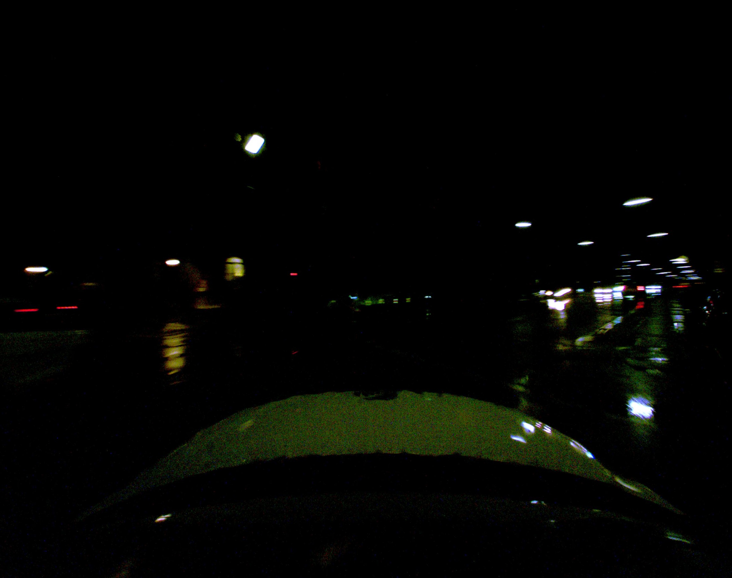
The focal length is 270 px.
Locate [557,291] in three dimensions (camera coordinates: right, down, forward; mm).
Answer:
(23913, 509, 35103)

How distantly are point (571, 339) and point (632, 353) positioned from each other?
153cm

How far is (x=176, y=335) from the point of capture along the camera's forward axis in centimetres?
962

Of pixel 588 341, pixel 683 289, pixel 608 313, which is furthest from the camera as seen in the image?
pixel 683 289

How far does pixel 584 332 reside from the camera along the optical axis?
916cm

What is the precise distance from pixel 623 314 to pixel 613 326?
640 cm

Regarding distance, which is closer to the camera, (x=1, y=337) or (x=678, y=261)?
(x=1, y=337)

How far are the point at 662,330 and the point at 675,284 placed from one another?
724 inches

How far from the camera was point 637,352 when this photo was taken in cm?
648

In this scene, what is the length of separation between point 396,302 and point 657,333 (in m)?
16.3

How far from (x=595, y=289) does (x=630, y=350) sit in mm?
72894

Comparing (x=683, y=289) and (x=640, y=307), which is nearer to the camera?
(x=683, y=289)

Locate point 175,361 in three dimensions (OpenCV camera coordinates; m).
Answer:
(-4.29, 1.61, 6.01)

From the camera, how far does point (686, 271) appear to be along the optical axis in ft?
69.1

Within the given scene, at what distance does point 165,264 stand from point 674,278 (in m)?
41.9

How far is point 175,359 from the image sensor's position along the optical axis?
6036mm

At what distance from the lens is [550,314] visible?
47.8 ft

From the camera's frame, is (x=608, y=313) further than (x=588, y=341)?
Yes

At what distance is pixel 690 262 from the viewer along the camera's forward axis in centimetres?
2083

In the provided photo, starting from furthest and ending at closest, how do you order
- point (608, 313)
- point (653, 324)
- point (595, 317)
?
point (608, 313) → point (595, 317) → point (653, 324)

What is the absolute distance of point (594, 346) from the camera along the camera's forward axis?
7.01 metres

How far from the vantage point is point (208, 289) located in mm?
22276

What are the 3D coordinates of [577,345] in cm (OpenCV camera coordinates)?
(543, 151, 721)
